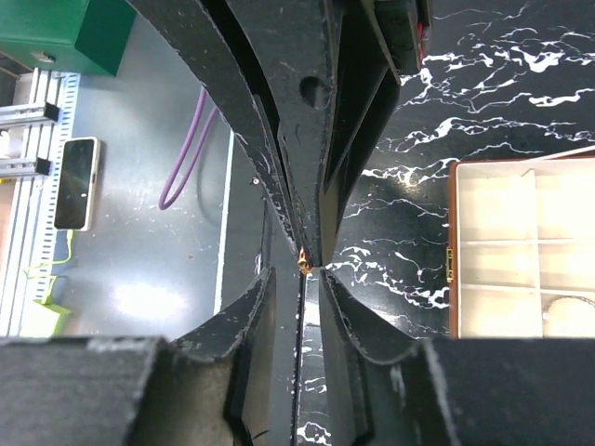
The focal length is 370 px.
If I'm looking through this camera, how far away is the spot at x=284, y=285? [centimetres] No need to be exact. Close to 51 cm.
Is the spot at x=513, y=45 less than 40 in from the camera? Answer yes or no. yes
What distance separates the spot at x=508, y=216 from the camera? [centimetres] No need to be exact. Maybe 43 cm.
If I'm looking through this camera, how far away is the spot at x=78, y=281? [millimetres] It's roughly 616 mm from the lens.
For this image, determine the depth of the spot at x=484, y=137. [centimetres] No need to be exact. It's roughly 46 cm from the lens.
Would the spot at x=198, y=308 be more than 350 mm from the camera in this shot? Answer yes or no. yes
